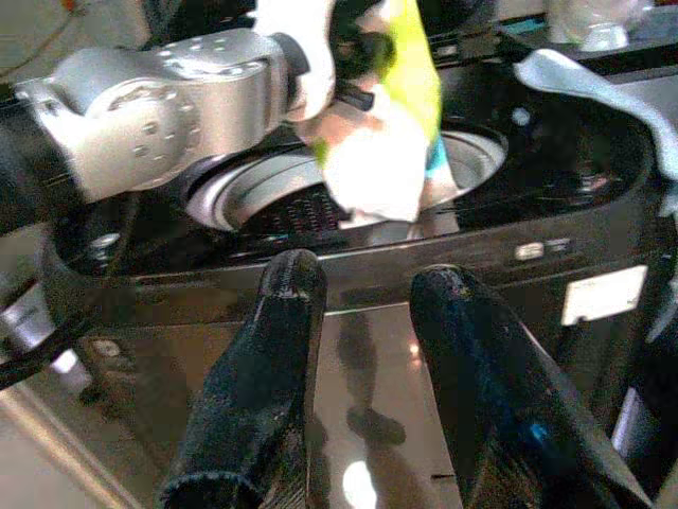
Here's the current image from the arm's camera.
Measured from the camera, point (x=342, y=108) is 34.5 centimeters away.
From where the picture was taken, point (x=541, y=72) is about 45.4 centimeters away.
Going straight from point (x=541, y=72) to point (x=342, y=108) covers 25.1 centimeters.
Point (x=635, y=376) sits 40.5 centimeters from the camera.
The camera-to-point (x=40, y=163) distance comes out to 17.0 centimeters.
